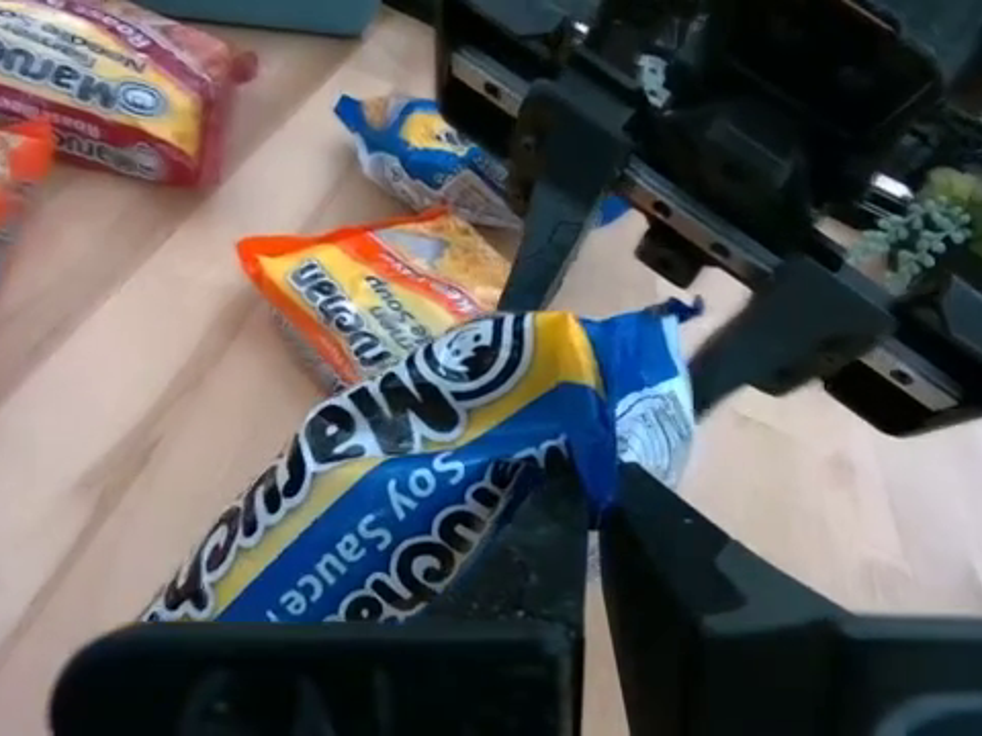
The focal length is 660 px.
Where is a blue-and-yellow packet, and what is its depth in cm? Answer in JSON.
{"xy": [420, 160], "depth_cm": 29.0}
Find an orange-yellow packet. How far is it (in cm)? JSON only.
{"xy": [375, 285], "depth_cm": 26.2}
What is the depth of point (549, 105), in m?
0.16
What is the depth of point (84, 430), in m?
0.21
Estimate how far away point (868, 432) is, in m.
0.38
